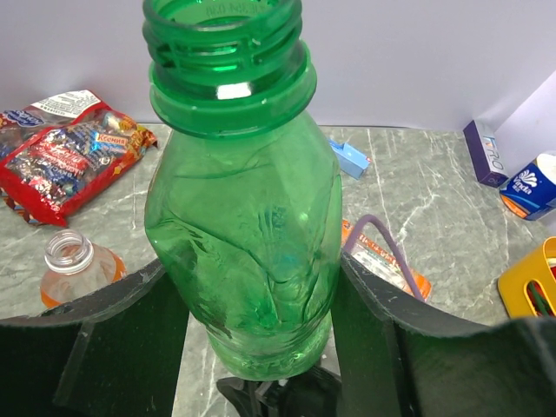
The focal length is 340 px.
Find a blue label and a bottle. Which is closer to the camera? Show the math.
Blue label: pixel (530, 190), depth ~ 69.1 cm
Bottle: pixel (244, 208), depth ~ 8.2 cm
Compare the depths: 8.2 < 69.1
Closer: bottle
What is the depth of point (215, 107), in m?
0.072
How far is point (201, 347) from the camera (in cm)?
10.0
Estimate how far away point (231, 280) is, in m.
0.088
